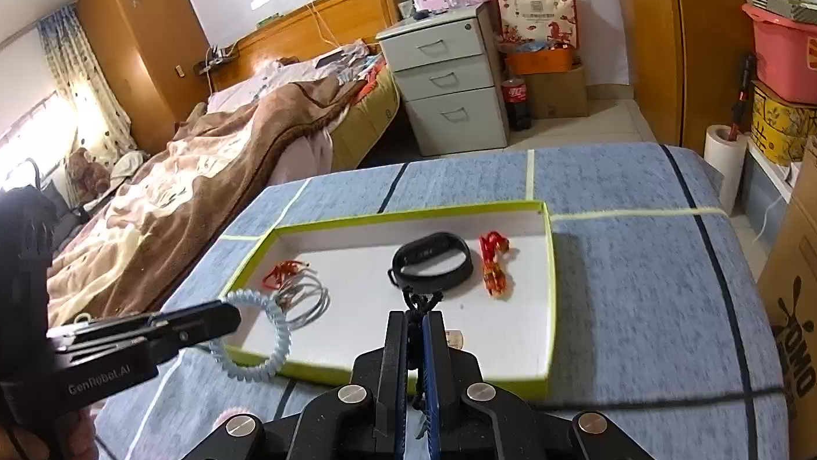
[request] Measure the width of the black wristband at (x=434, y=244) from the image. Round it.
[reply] 3 in.
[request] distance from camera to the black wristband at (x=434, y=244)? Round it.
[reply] 12 in.
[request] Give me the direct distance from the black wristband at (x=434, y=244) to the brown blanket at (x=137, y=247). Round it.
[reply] 30 in.
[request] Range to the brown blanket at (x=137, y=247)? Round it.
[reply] 26 in.
